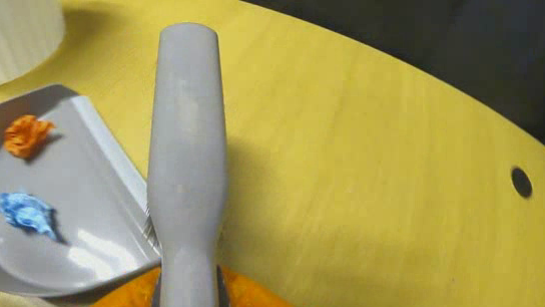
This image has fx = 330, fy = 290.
In this picture, how far from the camera is point (23,253) in millimetres? Roughly is fine. Tell me briefly.
Approximately 164 mm.

distance from camera to point (257,296) in millimetres? Roughly is fine. Answer in a sentence.
It's about 113 mm away.

How far back from the lens is point (428,214) in millimetres? Roughly is fine. Answer in a sentence.
Its depth is about 258 mm.

